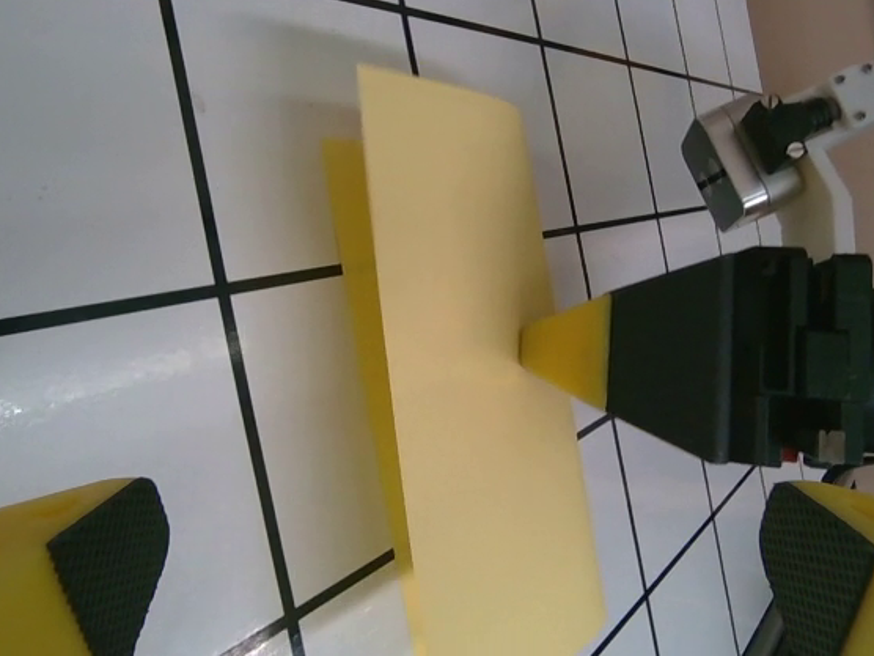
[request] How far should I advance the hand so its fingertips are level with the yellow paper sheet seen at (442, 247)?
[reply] 4.5 inches
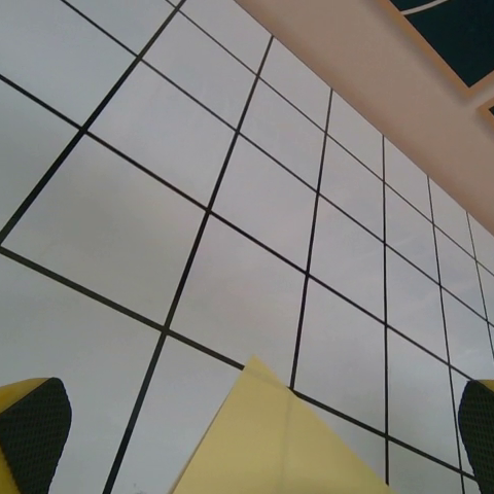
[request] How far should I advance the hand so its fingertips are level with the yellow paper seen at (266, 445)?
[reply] 4.0 inches
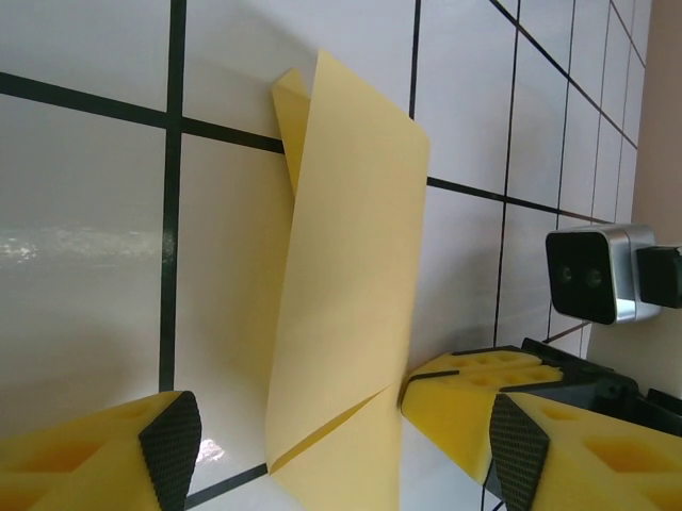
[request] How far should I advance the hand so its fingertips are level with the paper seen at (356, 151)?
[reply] 2.8 inches
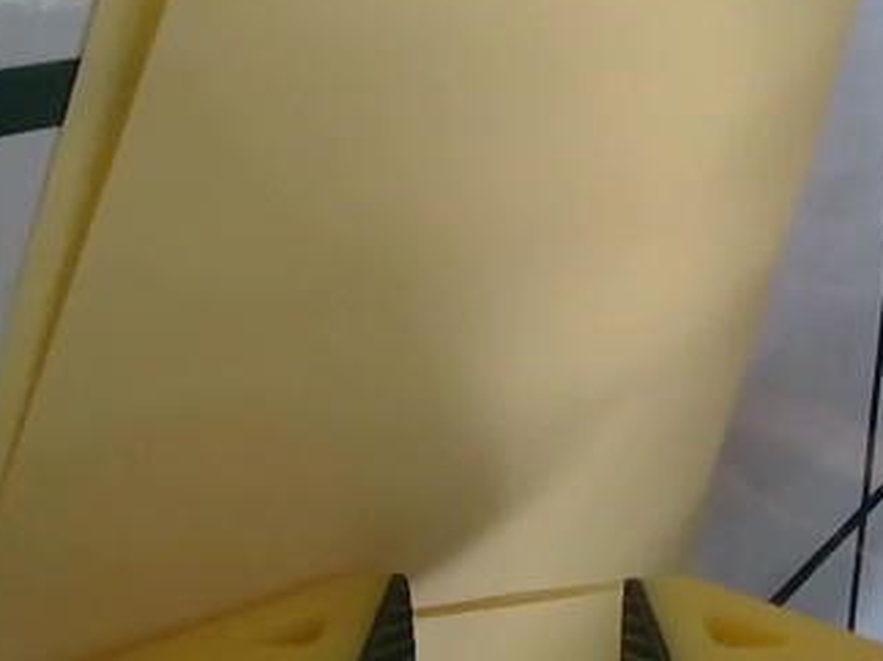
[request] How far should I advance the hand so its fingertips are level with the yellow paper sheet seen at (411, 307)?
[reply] 0.5 inches
